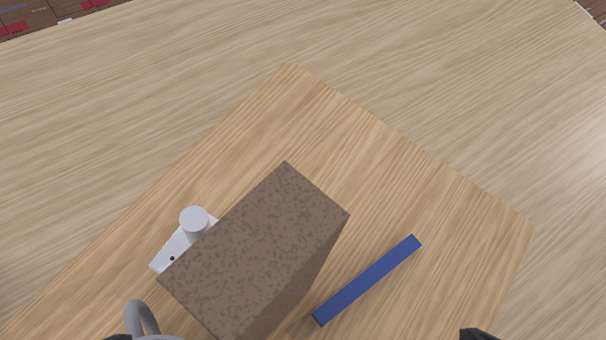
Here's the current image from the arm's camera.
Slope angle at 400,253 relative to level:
0°
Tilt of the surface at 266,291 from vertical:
90°
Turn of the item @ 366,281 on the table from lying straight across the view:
37°
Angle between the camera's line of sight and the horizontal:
61°
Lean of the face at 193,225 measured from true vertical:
90°
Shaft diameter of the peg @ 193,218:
23 millimetres
